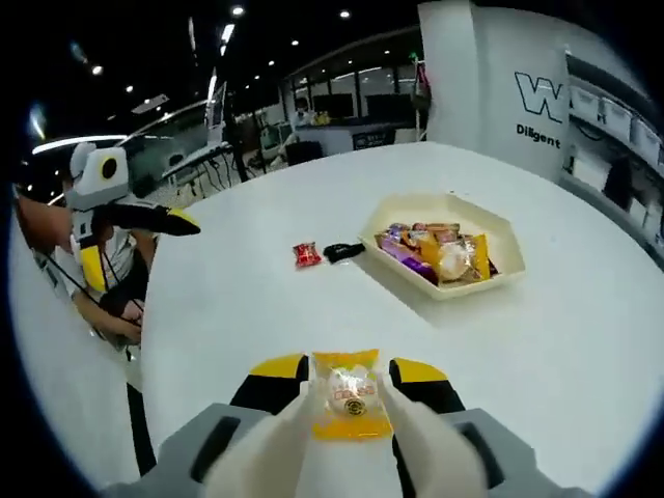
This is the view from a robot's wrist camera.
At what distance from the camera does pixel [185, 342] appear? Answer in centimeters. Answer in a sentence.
Pixel [185, 342] is at a depth of 17.8cm.
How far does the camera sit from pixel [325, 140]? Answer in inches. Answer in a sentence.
Along the camera's viewing axis, pixel [325, 140] is 88.2in out.
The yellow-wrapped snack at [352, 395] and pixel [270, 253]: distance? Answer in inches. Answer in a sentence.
A string stretched from the yellow-wrapped snack at [352, 395] to pixel [270, 253] would measure 8.7in.
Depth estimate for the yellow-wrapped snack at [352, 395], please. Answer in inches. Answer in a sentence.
The range from the camera to the yellow-wrapped snack at [352, 395] is 4.8in.
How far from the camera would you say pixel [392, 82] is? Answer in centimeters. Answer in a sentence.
The z-distance from the camera to pixel [392, 82] is 267.7cm.
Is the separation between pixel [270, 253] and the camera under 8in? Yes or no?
No
